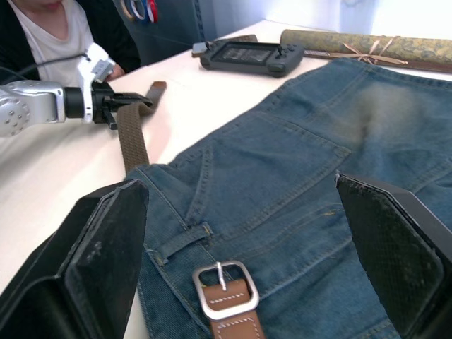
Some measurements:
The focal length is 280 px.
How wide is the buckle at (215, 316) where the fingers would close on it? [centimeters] Maybe 4.1 cm.
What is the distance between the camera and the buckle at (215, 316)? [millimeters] 184 mm or so.
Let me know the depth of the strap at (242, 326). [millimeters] Roughly 183 mm.
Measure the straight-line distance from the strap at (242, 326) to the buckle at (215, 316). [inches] approx 0.8 in
